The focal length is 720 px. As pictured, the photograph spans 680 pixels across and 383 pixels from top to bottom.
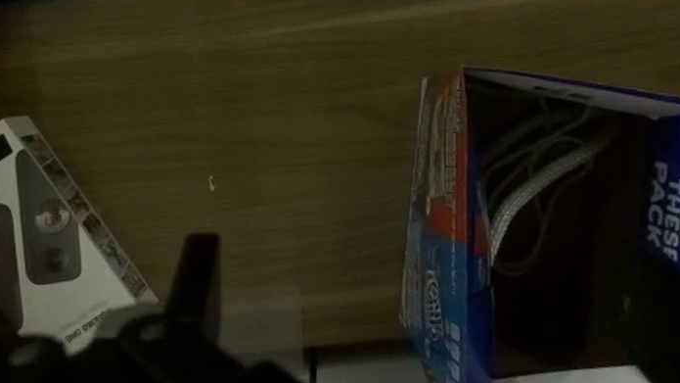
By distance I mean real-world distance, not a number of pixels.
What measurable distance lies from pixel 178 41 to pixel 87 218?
0.193 metres

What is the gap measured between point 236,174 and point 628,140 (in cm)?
35.4

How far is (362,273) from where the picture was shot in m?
0.735

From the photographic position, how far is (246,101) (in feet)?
2.289

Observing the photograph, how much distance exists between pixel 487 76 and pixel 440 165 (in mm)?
79

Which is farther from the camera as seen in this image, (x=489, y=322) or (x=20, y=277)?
(x=20, y=277)

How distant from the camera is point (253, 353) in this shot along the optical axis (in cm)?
73.4

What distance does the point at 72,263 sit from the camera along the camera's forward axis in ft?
2.141

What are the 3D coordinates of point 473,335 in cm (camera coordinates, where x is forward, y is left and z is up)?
(51.5, -9.2, -10.0)

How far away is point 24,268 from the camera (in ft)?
2.137

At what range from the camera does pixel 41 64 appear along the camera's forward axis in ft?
2.227

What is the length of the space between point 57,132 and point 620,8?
1.844 feet

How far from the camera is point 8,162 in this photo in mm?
639

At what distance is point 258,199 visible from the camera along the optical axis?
0.714 m

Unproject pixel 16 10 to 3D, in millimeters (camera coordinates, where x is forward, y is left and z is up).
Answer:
(669, 315, 176)

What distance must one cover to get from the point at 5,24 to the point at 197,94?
19.9cm

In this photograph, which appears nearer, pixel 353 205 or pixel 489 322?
pixel 489 322

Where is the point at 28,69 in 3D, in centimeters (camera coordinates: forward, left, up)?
(67.9, 30.6, 12.0)

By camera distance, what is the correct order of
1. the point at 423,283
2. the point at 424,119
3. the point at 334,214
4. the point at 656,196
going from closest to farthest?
the point at 656,196 < the point at 423,283 < the point at 424,119 < the point at 334,214

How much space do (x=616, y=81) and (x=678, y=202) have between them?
9.04 inches

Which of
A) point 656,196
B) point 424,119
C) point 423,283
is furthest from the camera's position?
point 424,119

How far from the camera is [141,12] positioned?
0.677 m

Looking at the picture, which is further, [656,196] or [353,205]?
[353,205]
